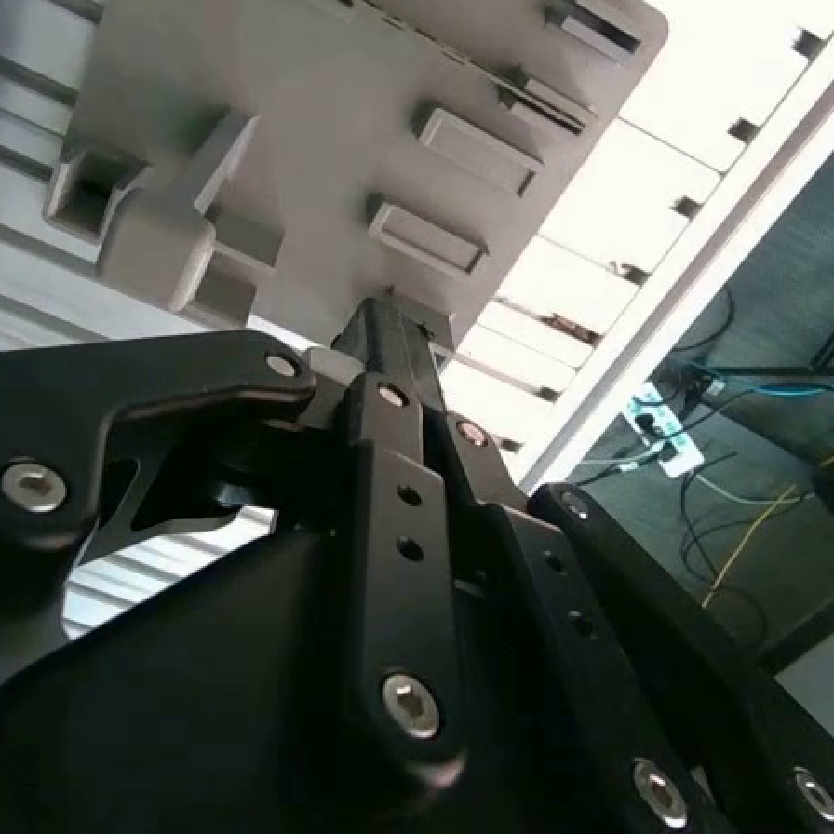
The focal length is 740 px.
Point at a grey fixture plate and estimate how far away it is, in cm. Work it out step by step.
Position in the image: (207, 34)
Endpoints: (69, 141), (594, 141)
Size in the image = 594 - 69 = 525 px
Actual size ≈ 23.9 cm
Distance from the camera = focal length × actual size / size in the image = 740 × 23.9 / 525 = 33.7 cm
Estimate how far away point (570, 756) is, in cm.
7.0
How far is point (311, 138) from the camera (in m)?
0.333
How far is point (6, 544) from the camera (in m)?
0.068
